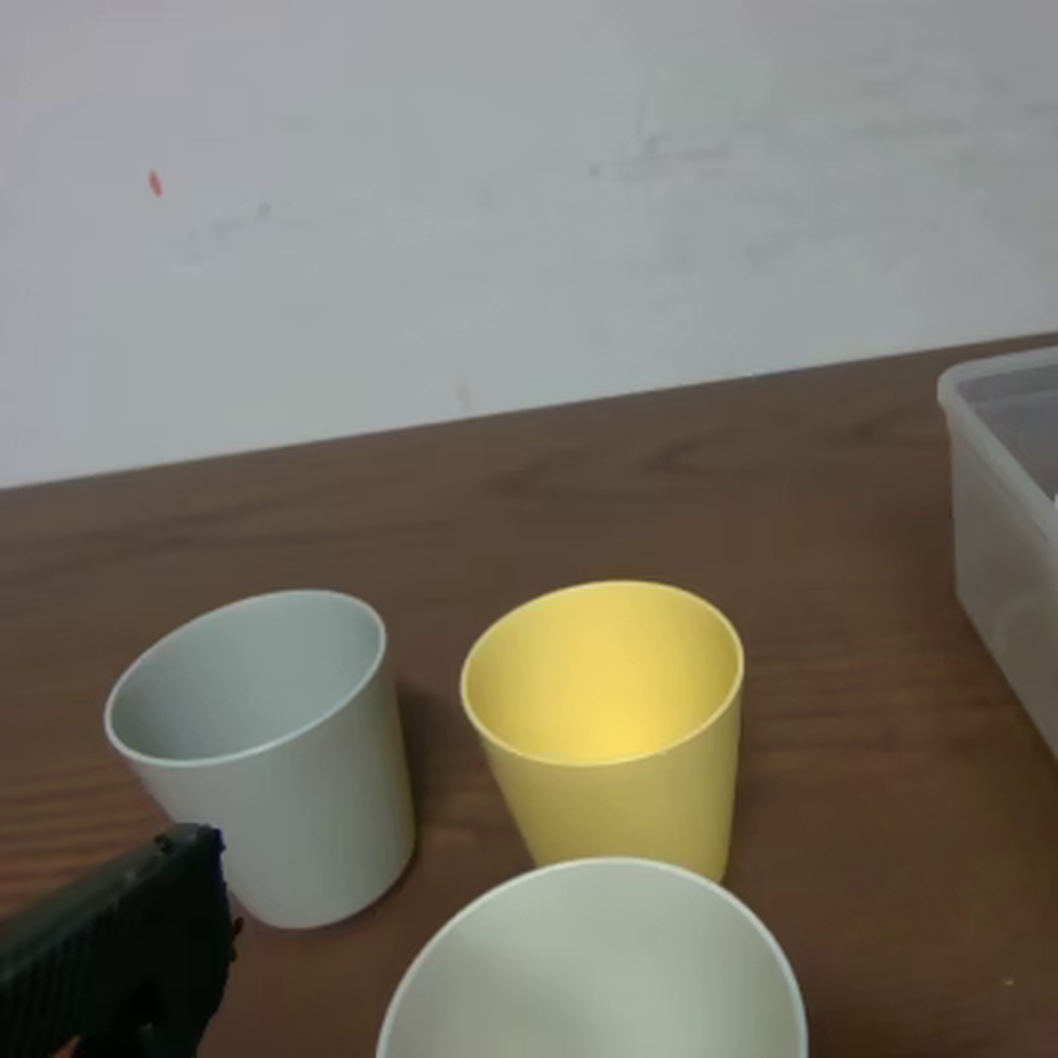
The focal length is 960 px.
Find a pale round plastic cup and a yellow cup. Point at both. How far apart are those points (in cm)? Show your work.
Pale round plastic cup: at (251, 715), depth ≈ 30.6 cm
Yellow cup: at (603, 674), depth ≈ 30.0 cm
Offset across the image ≈ 11.5 cm
Depth offset = 30.6 − 30.0 = 0.6 cm
Straight-line distance = √(offset across the image² + depth offset²) = √(11.5² + 0.6²) = 11.5 cm
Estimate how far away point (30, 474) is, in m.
0.58
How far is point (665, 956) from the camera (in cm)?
20.9
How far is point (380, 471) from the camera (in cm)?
55.0
